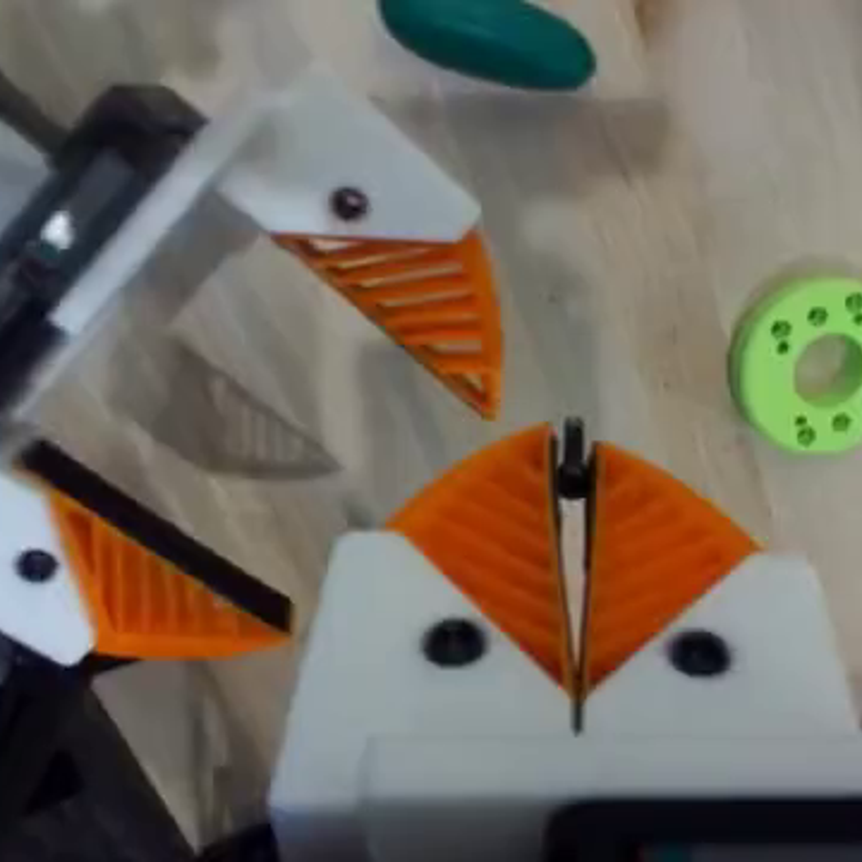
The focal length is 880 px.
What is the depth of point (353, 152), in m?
0.210
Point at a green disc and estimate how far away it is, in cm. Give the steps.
Pixel: (822, 319)
Opposite edges: (821, 276), (821, 453)
Apparent size = 453 - 276 = 177 px
True size ≈ 8.8 cm
Depth = focal length · true size / apparent size = 880 · 8.8 / 177 = 43.8 cm
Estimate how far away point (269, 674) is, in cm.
45.4
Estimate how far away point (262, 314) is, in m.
0.396
